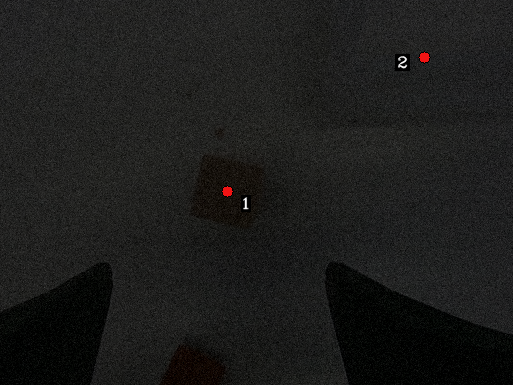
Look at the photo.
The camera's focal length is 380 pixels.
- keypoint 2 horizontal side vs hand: right
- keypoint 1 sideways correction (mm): right: 3
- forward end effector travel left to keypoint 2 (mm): 59
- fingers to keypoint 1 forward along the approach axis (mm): 41
